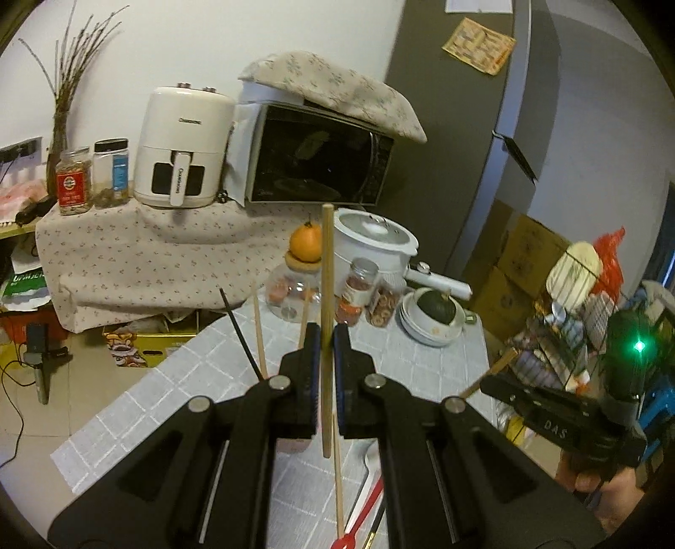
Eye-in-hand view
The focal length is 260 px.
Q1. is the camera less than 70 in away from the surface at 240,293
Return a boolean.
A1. true

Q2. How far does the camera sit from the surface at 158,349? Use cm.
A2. around 54.8 cm

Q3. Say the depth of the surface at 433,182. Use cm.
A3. around 85.5 cm

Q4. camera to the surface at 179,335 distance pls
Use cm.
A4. around 56.5 cm

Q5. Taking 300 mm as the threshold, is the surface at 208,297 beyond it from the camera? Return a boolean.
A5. true

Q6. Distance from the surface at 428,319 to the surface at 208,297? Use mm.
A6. around 554 mm

